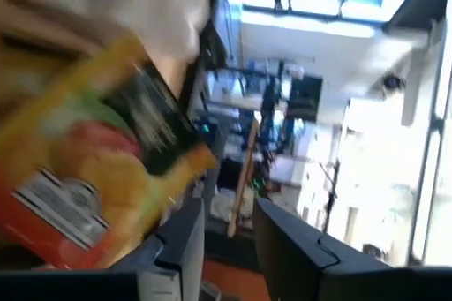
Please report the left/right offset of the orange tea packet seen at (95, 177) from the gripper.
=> Left: 5.3 cm.
